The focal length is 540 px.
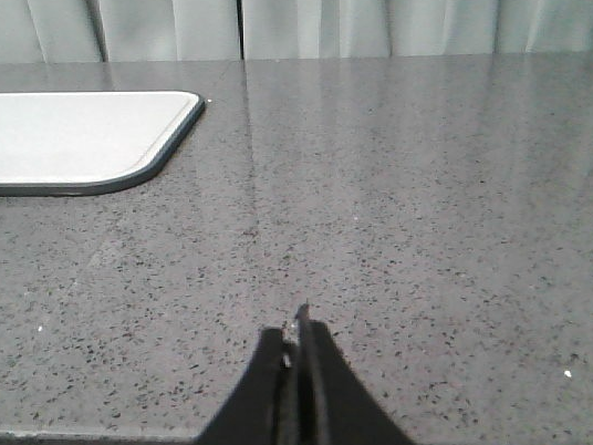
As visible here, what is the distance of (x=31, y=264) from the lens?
0.973 ft

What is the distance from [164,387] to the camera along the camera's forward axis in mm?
214

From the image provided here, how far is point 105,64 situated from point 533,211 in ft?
1.97

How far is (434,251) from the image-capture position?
297mm

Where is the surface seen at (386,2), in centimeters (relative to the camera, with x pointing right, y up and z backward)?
(11.5, 28.1, -70.3)

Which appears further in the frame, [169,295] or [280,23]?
[280,23]

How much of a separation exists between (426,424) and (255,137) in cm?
31.6

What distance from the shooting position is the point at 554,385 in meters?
0.21

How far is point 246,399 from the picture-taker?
8.4cm

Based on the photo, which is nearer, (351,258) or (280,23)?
(351,258)

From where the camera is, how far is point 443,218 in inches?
12.98

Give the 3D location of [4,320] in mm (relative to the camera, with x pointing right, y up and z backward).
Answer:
(-136, -46, -254)

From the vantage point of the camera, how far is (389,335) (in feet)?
0.78

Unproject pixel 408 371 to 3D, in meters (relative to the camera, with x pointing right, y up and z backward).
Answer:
(0.045, -0.059, -0.219)

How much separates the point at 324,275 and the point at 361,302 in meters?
0.03

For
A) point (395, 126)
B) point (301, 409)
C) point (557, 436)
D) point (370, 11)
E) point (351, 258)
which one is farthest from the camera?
point (370, 11)

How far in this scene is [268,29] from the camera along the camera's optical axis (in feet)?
2.38

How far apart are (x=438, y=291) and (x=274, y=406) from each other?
197mm

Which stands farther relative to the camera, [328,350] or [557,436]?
[557,436]

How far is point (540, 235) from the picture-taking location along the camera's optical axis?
0.31 metres

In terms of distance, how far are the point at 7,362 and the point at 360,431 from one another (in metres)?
0.20

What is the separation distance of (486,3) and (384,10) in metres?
0.12

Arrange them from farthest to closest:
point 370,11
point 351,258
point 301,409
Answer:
1. point 370,11
2. point 351,258
3. point 301,409
